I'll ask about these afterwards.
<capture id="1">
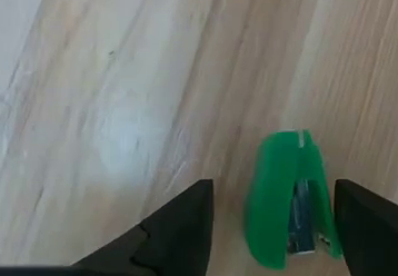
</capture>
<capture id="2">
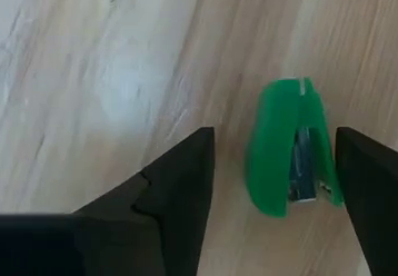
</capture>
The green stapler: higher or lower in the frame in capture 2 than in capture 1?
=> higher
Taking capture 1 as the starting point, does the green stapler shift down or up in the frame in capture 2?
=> up
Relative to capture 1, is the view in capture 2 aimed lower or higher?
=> lower
